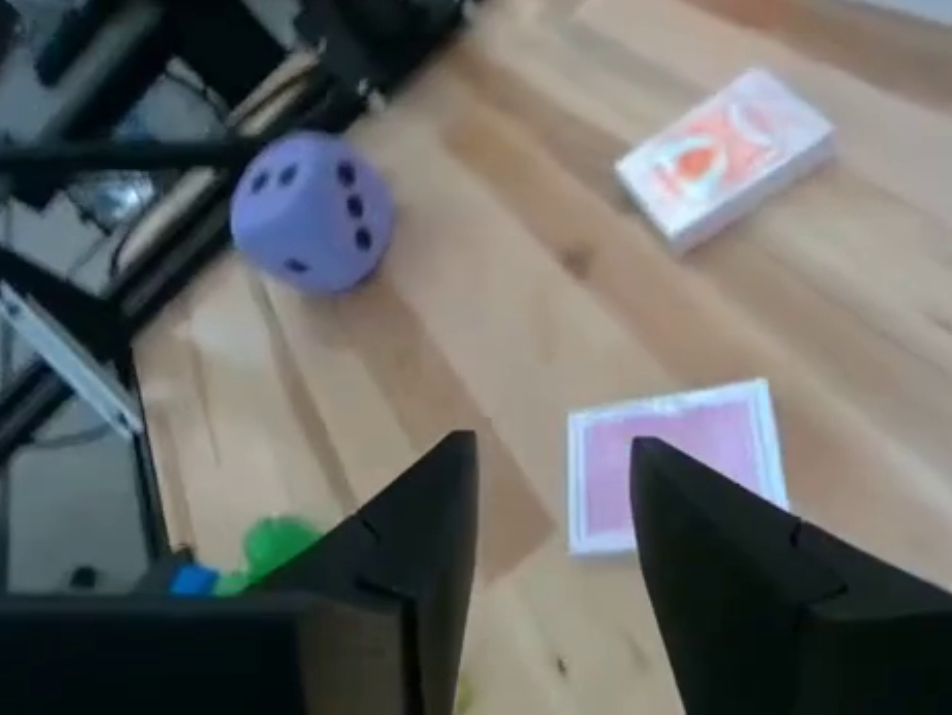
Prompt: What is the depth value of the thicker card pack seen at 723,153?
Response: approximately 13.5 in

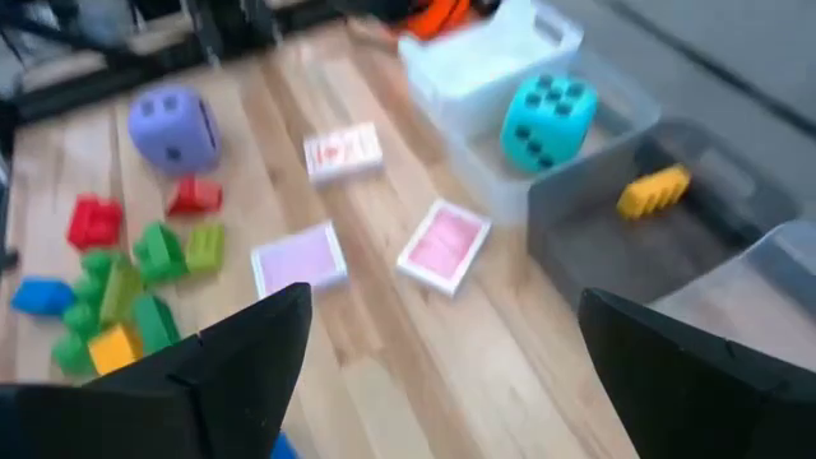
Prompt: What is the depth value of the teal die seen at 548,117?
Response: approximately 16.3 in

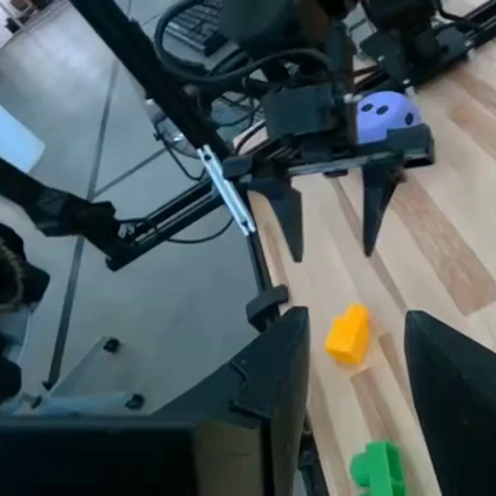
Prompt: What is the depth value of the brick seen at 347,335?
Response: approximately 18.0 in

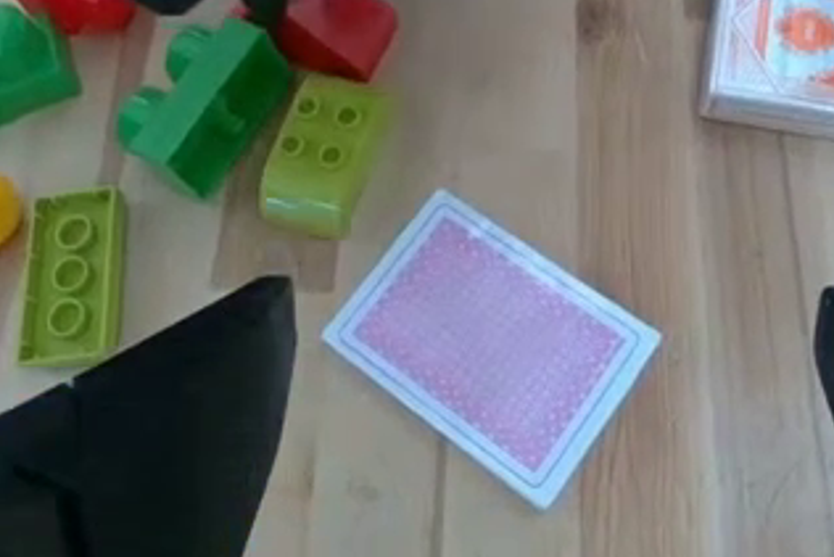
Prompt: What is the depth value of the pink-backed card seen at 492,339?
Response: approximately 11.0 in

